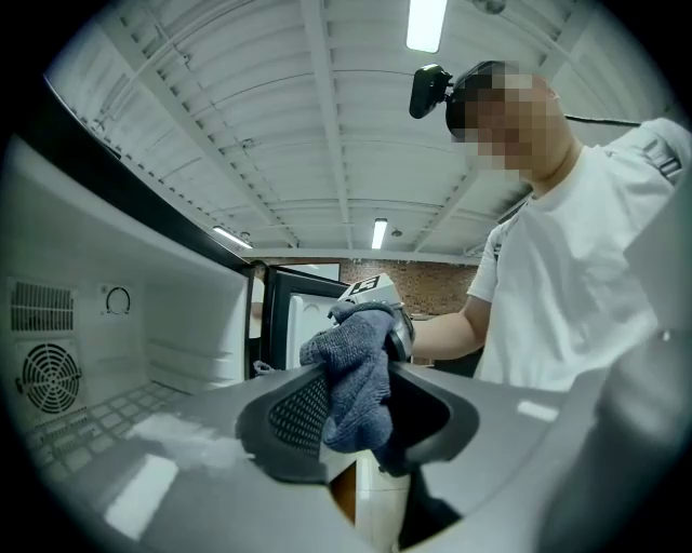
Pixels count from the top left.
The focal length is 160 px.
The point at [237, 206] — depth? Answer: about 2.54 meters
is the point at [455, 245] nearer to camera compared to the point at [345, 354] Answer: no
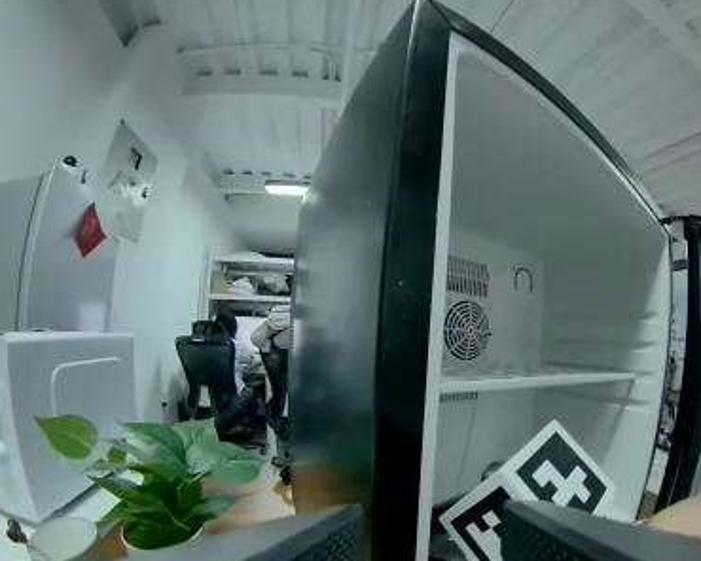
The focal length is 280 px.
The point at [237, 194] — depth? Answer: about 3.99 meters
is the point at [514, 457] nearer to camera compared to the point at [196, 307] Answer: yes
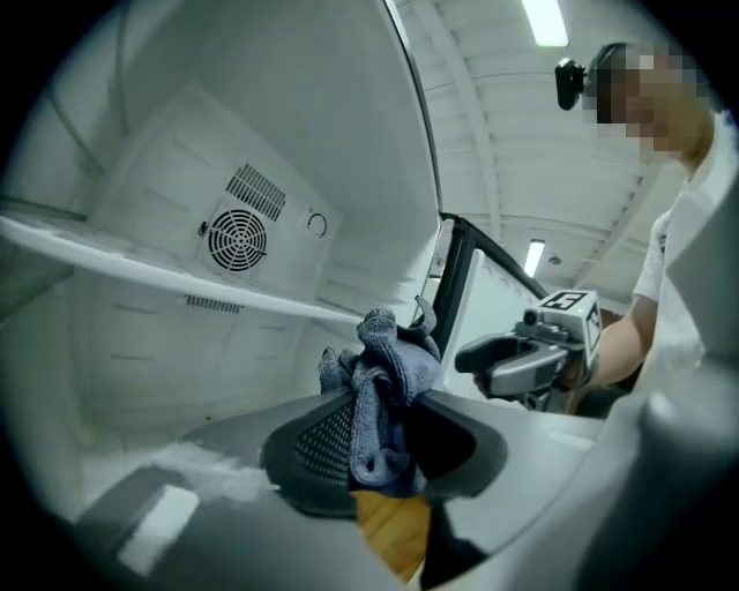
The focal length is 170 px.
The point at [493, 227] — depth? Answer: about 2.23 meters
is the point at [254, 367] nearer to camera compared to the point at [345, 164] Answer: no
